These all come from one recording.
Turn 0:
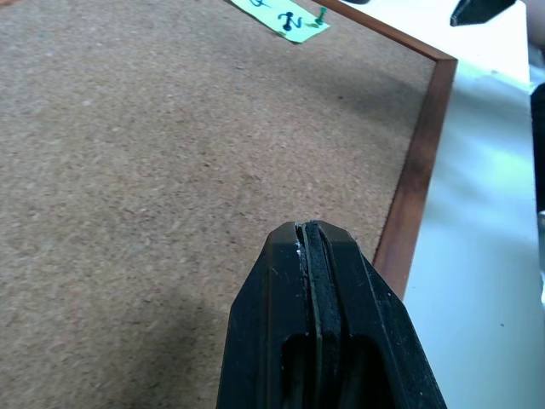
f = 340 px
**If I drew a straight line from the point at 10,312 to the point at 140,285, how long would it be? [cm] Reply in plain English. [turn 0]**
The point at 140,285 lies at a distance from the point at 10,312 of about 4.3 cm.

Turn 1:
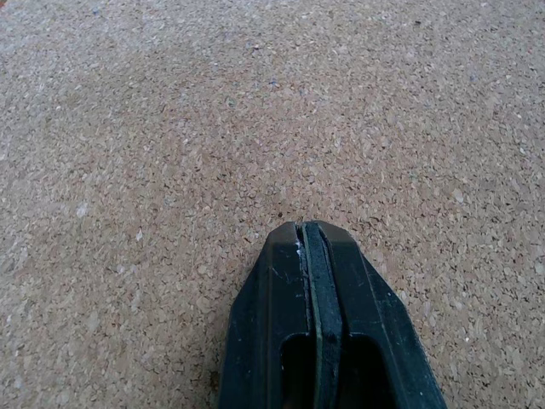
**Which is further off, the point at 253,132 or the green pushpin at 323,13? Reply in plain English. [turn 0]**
Between the point at 253,132 and the green pushpin at 323,13, the greater distance from the camera belongs to the green pushpin at 323,13.

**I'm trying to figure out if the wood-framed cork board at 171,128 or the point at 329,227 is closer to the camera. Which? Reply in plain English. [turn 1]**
Between the point at 329,227 and the wood-framed cork board at 171,128, the nearer to the camera turns out to be the point at 329,227.

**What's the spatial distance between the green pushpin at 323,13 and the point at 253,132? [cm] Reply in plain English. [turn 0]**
Measured in 3D, the distance from the green pushpin at 323,13 to the point at 253,132 is 15.4 cm.

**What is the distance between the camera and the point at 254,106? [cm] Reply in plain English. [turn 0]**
The point at 254,106 sits 20.5 cm from the camera.

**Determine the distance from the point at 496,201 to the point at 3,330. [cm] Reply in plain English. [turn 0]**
Straight-line distance, the point at 496,201 to the point at 3,330: 24.7 cm.

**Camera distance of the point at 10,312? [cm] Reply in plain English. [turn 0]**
Seen from the camera, the point at 10,312 lies at a depth of 11.5 cm.

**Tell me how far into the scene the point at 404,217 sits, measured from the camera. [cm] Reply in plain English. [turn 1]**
Relative to the camera, the point at 404,217 sits at a depth of 10.7 cm.

